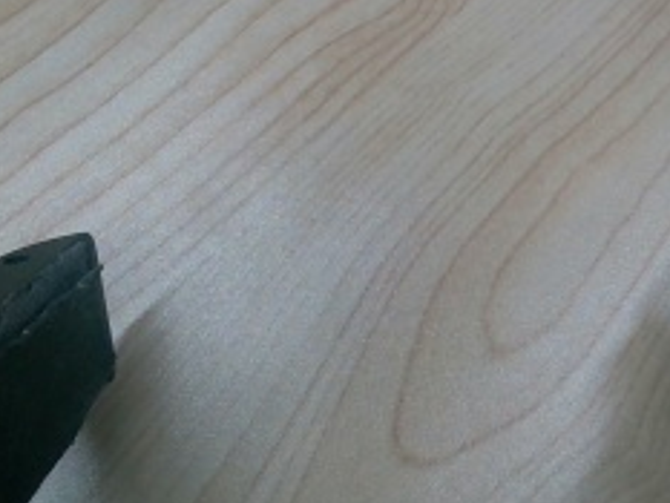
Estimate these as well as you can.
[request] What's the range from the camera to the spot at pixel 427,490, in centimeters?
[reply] about 9.3 cm
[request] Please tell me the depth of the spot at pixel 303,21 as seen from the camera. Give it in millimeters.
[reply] about 128 mm
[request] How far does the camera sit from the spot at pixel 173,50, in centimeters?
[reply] about 12.7 cm
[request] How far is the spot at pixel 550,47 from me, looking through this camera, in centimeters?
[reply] about 12.3 cm
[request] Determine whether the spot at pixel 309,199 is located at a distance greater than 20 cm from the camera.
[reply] no
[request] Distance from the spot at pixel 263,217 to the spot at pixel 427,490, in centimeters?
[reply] about 5.4 cm
